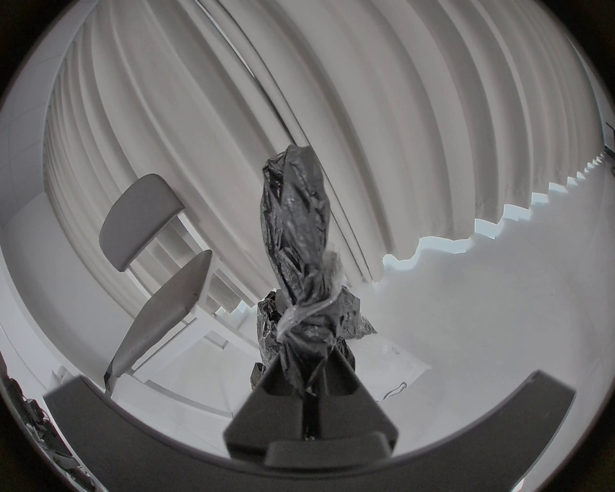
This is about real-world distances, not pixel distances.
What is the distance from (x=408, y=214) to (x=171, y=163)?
0.94 m

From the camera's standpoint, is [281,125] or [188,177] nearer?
[281,125]

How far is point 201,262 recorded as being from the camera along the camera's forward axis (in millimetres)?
423

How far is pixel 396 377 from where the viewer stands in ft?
1.09

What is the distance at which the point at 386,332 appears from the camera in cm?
45.1

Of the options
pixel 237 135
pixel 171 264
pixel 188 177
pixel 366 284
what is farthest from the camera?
pixel 171 264

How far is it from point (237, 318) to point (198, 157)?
830 mm

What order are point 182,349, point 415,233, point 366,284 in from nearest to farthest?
point 182,349
point 415,233
point 366,284

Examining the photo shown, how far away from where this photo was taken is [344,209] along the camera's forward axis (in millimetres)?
462

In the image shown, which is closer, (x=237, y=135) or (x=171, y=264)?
(x=237, y=135)

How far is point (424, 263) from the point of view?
0.57 meters

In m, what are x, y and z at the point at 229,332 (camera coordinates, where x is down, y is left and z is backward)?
(0.191, 0.171, -0.323)

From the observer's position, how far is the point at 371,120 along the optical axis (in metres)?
0.36

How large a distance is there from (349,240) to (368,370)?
0.40m

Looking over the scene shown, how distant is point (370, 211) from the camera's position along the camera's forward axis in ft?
1.73

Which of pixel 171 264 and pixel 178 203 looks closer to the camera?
pixel 178 203

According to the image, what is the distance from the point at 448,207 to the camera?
0.46m

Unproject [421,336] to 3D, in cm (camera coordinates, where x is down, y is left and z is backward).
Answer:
(26.3, -33.1, -38.3)

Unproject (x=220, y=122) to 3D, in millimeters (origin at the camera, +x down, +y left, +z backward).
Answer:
(-345, 243, -367)

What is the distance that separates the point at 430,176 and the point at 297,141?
1.432 feet

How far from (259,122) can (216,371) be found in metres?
1.00

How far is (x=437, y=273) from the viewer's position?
0.50 metres

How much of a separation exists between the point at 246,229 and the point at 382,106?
59.8 centimetres
